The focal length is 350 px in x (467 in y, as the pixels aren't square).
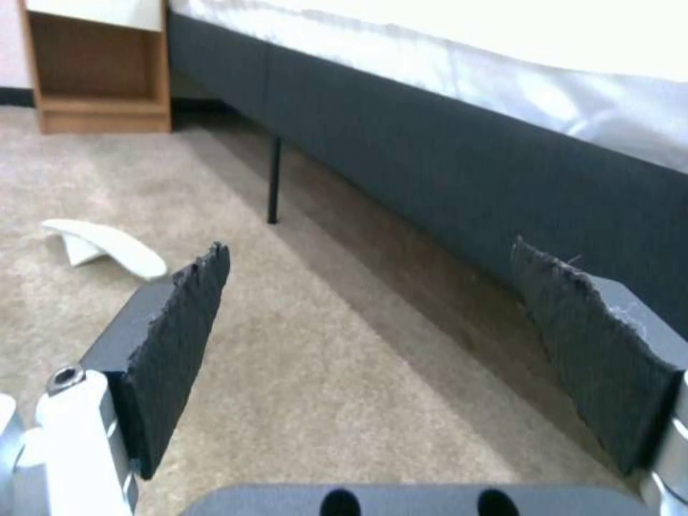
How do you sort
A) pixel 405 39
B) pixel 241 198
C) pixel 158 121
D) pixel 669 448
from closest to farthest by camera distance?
pixel 669 448 → pixel 405 39 → pixel 241 198 → pixel 158 121

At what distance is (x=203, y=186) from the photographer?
1.027 meters

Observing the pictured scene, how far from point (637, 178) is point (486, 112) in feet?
0.537

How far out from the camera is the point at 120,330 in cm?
8.1

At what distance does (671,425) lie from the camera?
0.070 metres

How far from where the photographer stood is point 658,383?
0.071m

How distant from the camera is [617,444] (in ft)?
0.266

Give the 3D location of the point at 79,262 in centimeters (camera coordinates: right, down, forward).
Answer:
(-49.6, 1.2, 65.1)

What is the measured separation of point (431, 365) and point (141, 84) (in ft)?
4.968

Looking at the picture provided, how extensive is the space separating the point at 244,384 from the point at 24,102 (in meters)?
1.457

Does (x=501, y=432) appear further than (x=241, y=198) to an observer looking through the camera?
No

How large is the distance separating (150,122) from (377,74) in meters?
1.108

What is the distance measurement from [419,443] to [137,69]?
1.590 metres

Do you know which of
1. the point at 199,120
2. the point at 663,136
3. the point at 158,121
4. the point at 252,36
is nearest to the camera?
the point at 663,136

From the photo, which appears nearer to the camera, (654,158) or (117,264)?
(654,158)

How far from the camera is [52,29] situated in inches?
50.30

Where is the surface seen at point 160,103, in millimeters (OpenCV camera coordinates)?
(-720, -438, 1359)

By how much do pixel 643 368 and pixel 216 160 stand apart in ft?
4.152

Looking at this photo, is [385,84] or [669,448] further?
[385,84]

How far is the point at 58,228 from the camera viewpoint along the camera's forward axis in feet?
2.131

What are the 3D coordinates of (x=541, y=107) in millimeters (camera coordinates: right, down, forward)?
(215, -122, 387)

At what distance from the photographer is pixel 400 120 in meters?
0.531

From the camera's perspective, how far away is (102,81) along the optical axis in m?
1.407
